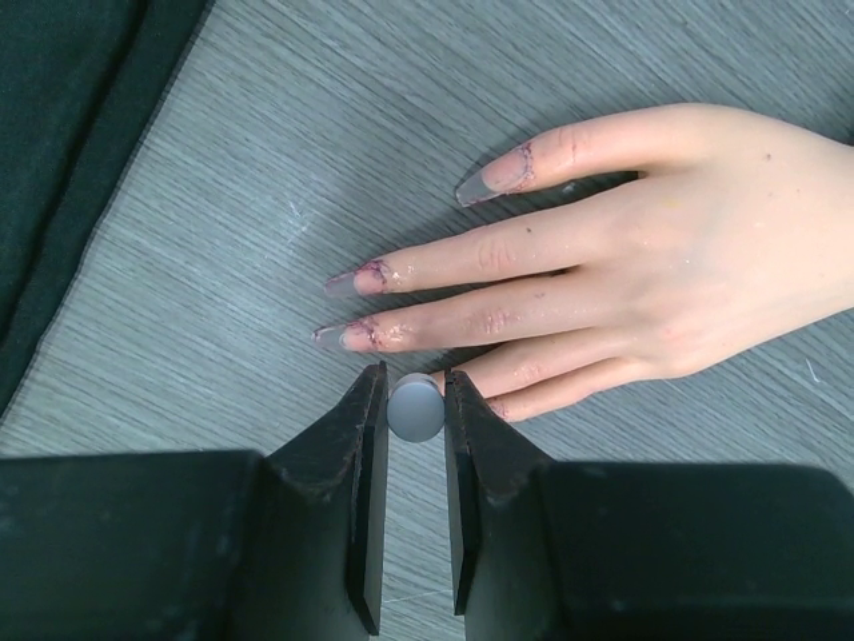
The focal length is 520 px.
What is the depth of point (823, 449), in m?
0.222
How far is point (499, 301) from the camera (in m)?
0.159
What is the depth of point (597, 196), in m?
0.154
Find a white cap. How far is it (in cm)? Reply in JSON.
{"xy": [416, 403], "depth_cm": 13.5}
